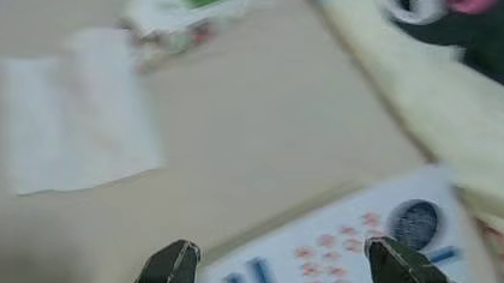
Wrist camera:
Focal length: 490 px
After a left-right mirror of this image, would the white tissue sit in the left or right half?

Right.

If every pixel's x were replaced by width minus x, which side would the white tissue land on, right or left?

Right.

